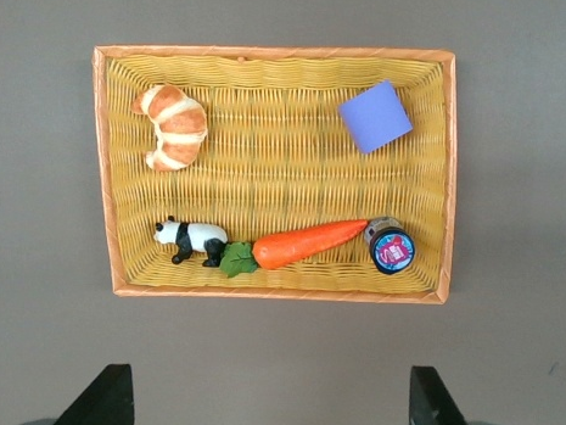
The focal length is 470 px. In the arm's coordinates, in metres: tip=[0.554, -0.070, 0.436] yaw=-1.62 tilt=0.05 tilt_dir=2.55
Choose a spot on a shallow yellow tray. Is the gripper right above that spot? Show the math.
Shallow yellow tray: at (279, 167)
Spot straight below the gripper: (302, 220)
Error right in the picture ≈ -0.026 m
Error up in the picture ≈ 0.066 m
Picture right, in the arm's axes = (cos(yaw), sin(yaw)) = (cos(-1.62), sin(-1.62)) = (-0.049, -0.999)
Picture up, in the arm's axes = (-sin(yaw), cos(yaw)) = (0.999, -0.049)
Move = error right × picture right + error up × picture up = -0.026 × (-0.049, -0.999) + 0.066 × (0.999, -0.049) = (0.067, 0.023) m
New position = tip + move = (0.554, -0.070) + (0.067, 0.023) = (0.621, -0.047) m
Distance to move = √(0.067² + 0.023²) = 0.071 m
Lined up (within 0.02 m)? 0.071 ≥ 0.02, so no
